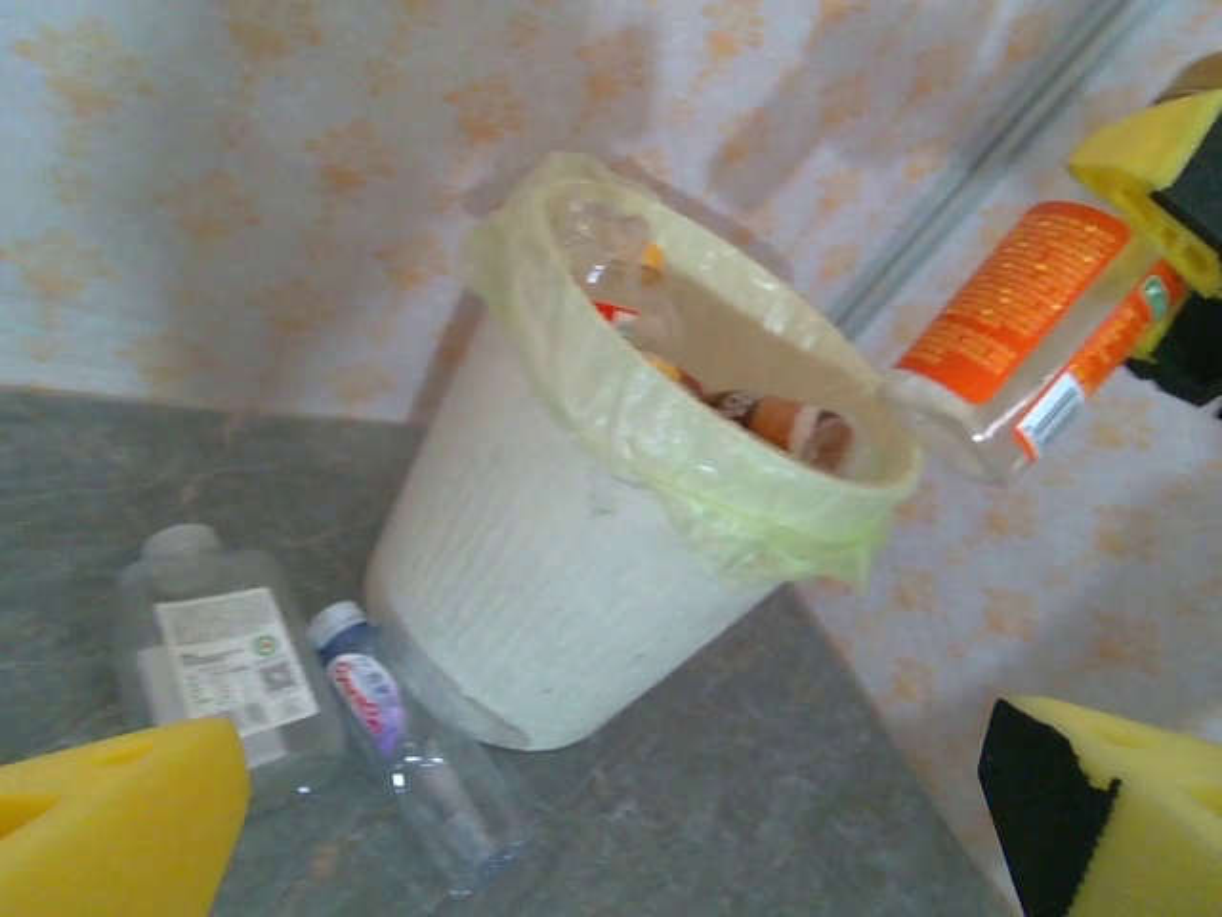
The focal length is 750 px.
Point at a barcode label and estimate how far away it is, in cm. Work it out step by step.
Pixel: (1058, 405)
Edge pixels: (1023, 445), (1077, 383)
Size in pixels = sqrt((1077 - 1023)^2 + (445 - 383)^2) = 82 px
Physical size ≈ 2.7 cm
Distance = focal length * physical size / size in pixels = 750 * 2.7 / 82 = 24.7 cm
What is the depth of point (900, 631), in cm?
78.3
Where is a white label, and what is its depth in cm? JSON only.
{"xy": [235, 663], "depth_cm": 39.1}
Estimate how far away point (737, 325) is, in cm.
55.5
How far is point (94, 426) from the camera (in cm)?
50.4
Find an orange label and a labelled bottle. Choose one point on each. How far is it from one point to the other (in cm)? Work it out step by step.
Orange label: pixel (1062, 243), depth ≈ 24.8 cm
Labelled bottle: pixel (1066, 295), depth ≈ 24.3 cm
Gap across the image ≈ 1.8 cm
Depth gap = 24.8 - 24.3 = 0.5 cm
Total distance = sqrt(gap across the image^2 + depth gap^2) = sqrt(1.8^2 + 0.5^2) = 1.9 cm
